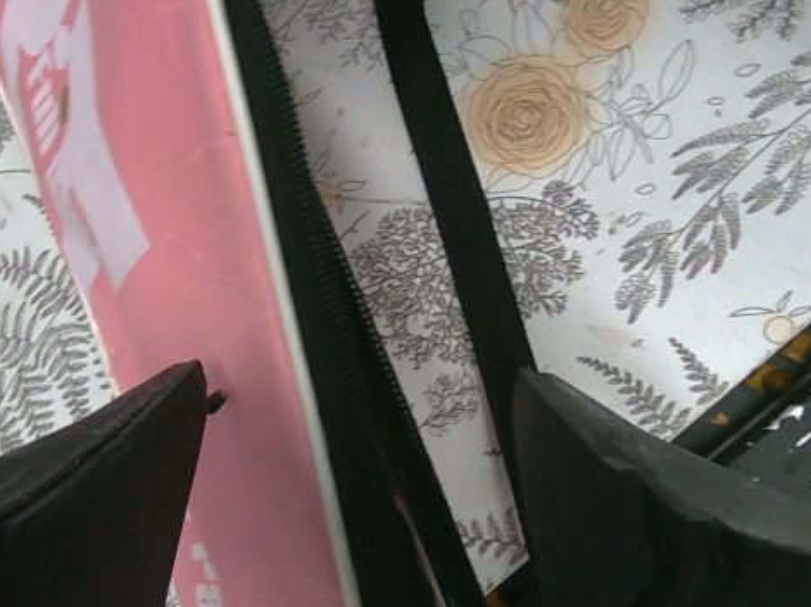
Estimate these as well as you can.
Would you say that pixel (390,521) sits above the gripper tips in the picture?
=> no
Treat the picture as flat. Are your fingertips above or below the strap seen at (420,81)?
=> below
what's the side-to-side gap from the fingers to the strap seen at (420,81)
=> 2.1cm to the right
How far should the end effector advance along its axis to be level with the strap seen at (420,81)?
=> 14.3cm
